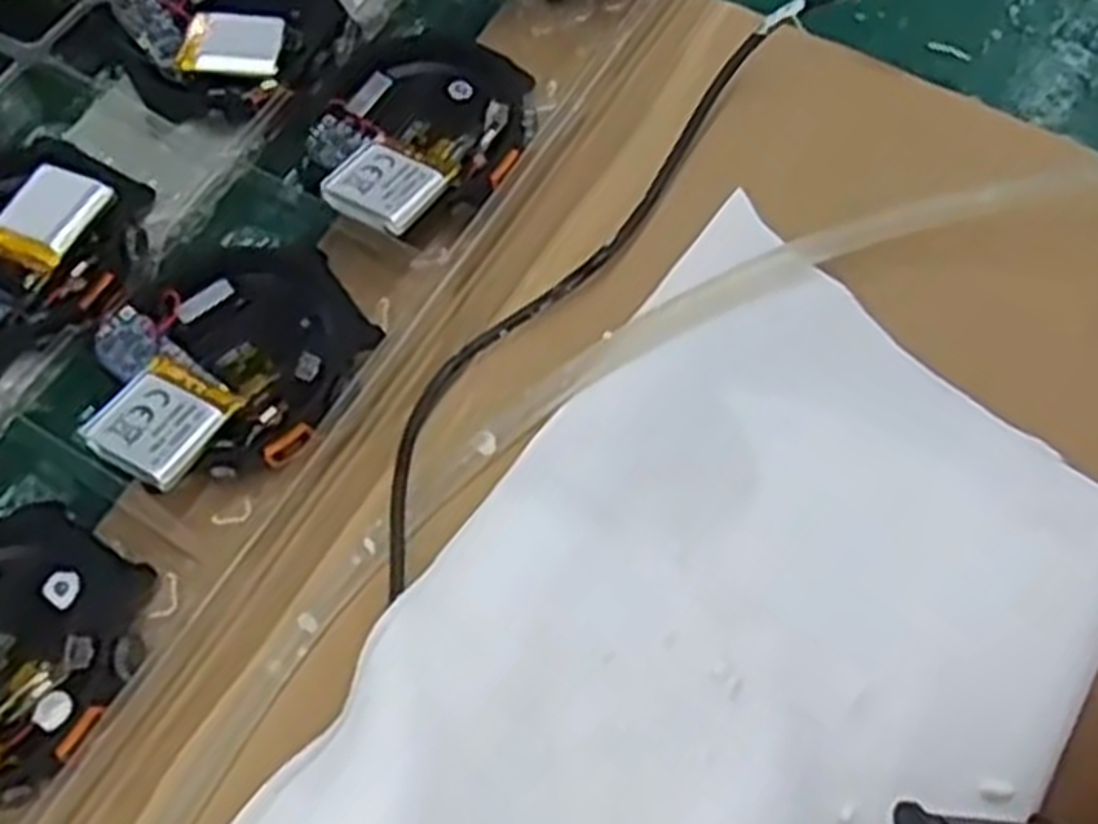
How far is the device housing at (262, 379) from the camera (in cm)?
23.6
